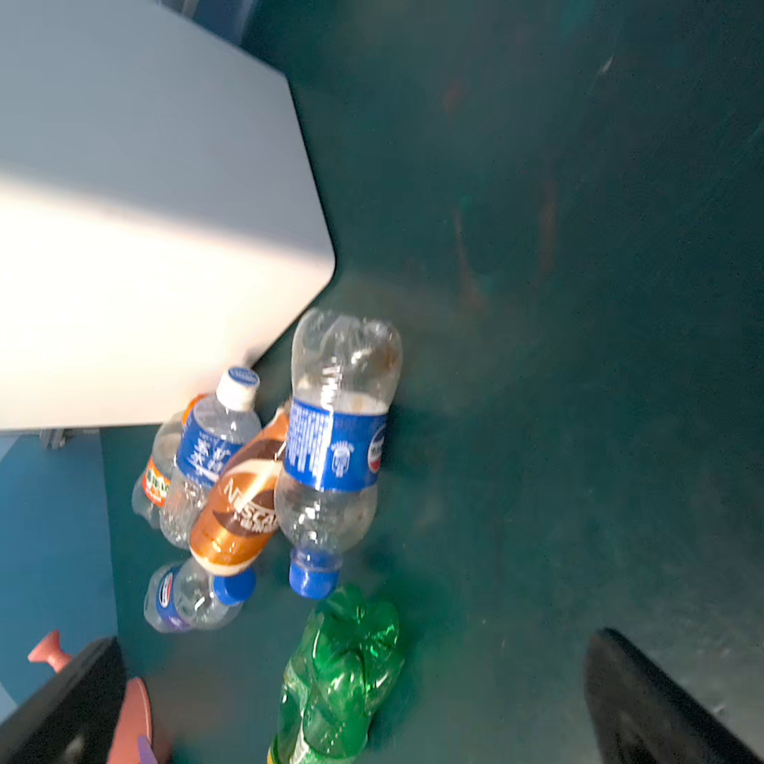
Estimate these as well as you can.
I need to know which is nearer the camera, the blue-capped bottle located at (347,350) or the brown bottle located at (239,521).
The blue-capped bottle
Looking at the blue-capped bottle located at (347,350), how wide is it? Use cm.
5.4 cm
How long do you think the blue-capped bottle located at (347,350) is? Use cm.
15.4 cm
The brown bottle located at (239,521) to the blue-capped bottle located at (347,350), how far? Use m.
0.150 m
